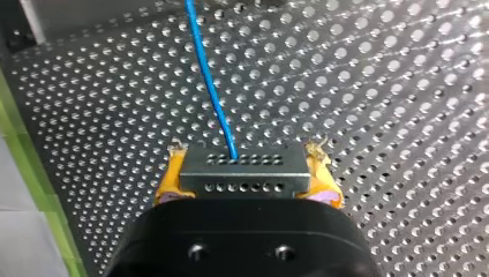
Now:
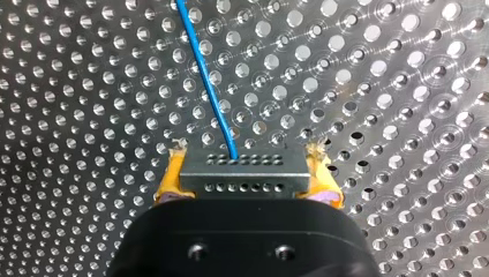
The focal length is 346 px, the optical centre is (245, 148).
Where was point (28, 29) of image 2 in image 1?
[161, 104]
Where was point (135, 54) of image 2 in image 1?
[238, 128]
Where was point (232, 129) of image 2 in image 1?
hidden
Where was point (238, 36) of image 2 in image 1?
[311, 125]
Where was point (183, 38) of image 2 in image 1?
[274, 123]
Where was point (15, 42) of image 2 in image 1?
[151, 111]
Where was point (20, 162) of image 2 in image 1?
[139, 189]
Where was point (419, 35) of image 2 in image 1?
[433, 138]
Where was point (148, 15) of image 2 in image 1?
[250, 106]
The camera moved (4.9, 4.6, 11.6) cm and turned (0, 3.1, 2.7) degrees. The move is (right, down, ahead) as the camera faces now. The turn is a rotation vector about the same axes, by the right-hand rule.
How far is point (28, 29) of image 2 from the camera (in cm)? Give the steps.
In image 1: (161, 104)
Lens distortion: small
With the camera's turn undone = (161, 104) rotated by (0, -3.1, -2.7) degrees = (139, 108)
Parallax in x = 139 - 28 = 111 px
Pixels from centre = 139 - 245 = -106 px
Depth = (focal length * move right - pixels from centre * move ahead) / parallax = (346 * 4.9 - (-106) * 11.6) / 111 = (1695.4 - (-1229.6)) / 111 = 2925 / 111 = 26.4 cm
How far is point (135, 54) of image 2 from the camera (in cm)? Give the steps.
In image 1: (238, 128)
Lens distortion: small
With the camera's turn undone = (238, 128) rotated by (0, -3.1, -2.7) degrees = (218, 129)
Parallax in x = 218 - 135 = 83 px
Pixels from centre = 218 - 245 = -27 px
Depth = (focal length * move right - pixels from centre * move ahead) / parallax = (346 * 4.9 - (-27) * 11.6) / 83 = (1695.4 - (-313.2)) / 83 = 2008.6 / 83 = 24.2 cm
